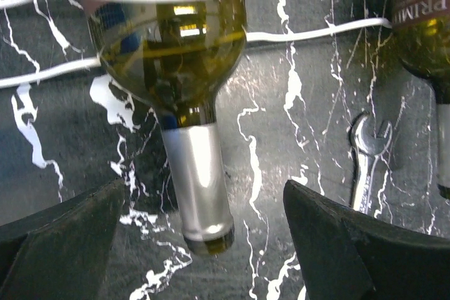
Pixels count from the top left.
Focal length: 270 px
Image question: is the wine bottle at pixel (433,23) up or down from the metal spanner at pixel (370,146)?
Up
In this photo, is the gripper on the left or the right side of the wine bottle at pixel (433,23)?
Left
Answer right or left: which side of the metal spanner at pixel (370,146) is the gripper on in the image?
Left
